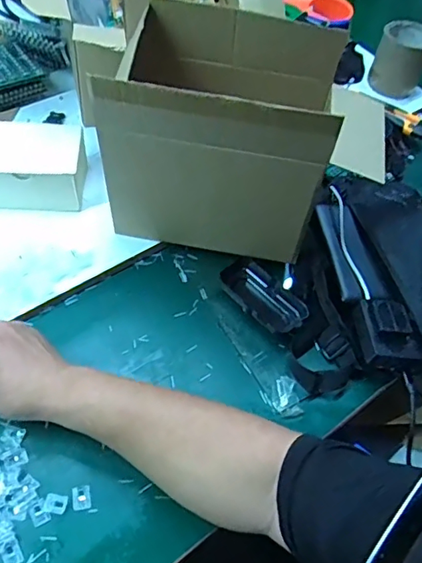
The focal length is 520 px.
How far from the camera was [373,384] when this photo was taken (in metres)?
0.581

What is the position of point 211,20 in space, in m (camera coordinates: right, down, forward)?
(0.001, -0.258, 0.522)

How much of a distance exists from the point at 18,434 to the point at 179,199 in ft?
0.975

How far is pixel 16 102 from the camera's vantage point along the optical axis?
752 mm

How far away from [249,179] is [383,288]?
207mm

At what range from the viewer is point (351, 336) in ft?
1.878

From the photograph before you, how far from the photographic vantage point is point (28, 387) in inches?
17.76

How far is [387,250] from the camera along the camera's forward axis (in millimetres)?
628

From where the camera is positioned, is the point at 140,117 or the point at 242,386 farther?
the point at 242,386

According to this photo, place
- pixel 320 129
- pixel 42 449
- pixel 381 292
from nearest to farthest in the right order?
pixel 320 129
pixel 42 449
pixel 381 292

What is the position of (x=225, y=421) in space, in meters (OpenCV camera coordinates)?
(0.013, 0.126, 0.456)

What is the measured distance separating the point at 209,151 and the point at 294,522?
13.58 inches

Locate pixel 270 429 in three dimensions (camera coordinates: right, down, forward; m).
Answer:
(0.053, 0.133, 0.459)

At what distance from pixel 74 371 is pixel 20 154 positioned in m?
0.299

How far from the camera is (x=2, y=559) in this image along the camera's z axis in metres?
0.436

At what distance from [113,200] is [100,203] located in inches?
3.45

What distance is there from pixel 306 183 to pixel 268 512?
1.012 ft

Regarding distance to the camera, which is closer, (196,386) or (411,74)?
(196,386)

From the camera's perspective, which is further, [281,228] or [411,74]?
[411,74]

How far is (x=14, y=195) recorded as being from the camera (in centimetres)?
61.5

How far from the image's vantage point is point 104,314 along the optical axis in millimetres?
589

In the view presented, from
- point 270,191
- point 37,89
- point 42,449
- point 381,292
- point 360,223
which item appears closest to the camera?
point 42,449

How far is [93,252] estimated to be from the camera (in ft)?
2.030
